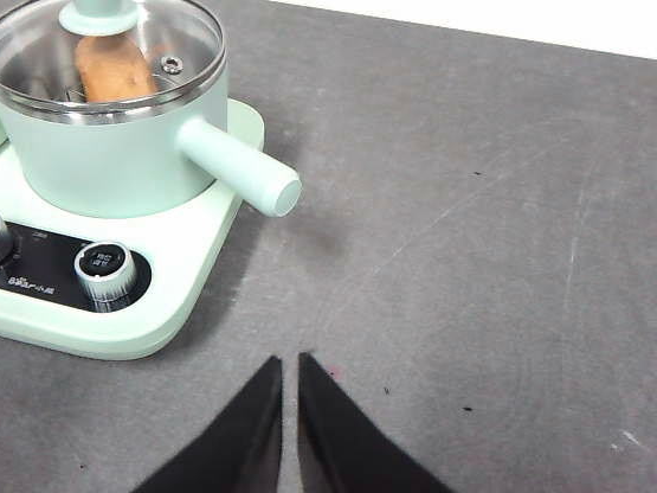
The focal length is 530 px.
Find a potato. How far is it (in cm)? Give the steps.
Location: (114, 69)
Edges: (78, 71), (146, 63)
Size in the image = sqrt((146 - 78)^2 + (71 - 63)^2) = 68 px
Real size: about 4.5 cm
Depth = focal length * real size / size in the image = 530 * 4.5 / 68 = 35.1 cm
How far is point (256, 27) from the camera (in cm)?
67.7
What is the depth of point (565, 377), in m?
0.37
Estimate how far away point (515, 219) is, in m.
0.47
